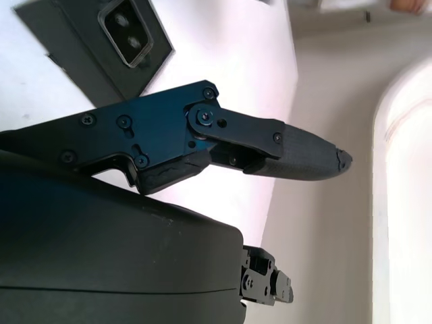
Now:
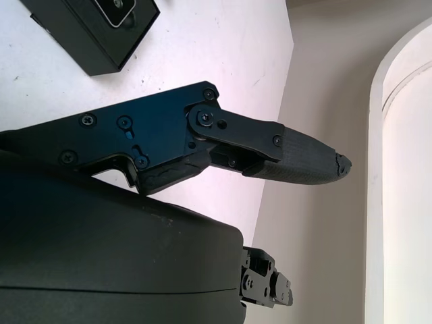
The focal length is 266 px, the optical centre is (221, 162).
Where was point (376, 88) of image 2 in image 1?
[380, 120]
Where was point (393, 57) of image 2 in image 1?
[395, 90]
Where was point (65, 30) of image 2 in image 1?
[79, 68]
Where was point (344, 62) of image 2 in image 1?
[347, 93]
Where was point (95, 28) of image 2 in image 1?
[109, 67]
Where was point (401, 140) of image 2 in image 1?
[405, 172]
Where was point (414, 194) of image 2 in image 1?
[421, 229]
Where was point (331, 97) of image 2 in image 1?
[335, 127]
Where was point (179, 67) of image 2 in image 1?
hidden
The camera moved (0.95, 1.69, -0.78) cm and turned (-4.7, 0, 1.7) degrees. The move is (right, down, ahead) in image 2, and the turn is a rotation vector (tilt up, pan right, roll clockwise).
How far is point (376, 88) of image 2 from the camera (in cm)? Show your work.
Same point in image 1: (380, 120)
Lens distortion: small
Without the rotation = (380, 120) rotated by (4.7, 0, -1.7) degrees = (381, 92)
Shift in x = 381 - 376 = 5 px, too small to triangulate
Depth by eye ≈ 76.3 cm
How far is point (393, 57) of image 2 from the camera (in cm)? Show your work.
Same point in image 1: (395, 90)
Lens distortion: small
Without the rotation = (395, 90) rotated by (4.7, 0, -1.7) degrees = (397, 61)
Shift in x = 397 - 393 = 4 px, too small to triangulate
Depth by eye ≈ 79.3 cm
